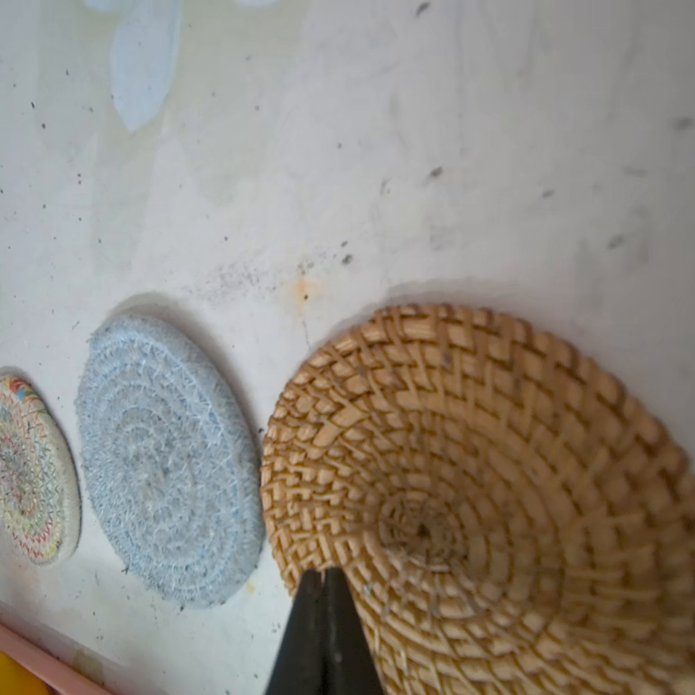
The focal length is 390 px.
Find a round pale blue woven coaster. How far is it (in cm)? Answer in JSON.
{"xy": [168, 454], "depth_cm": 14.4}
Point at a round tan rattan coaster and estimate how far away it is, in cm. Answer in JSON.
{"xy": [474, 471], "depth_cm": 8.6}
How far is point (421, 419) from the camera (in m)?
0.091
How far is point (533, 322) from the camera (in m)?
0.081
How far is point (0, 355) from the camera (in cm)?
22.0
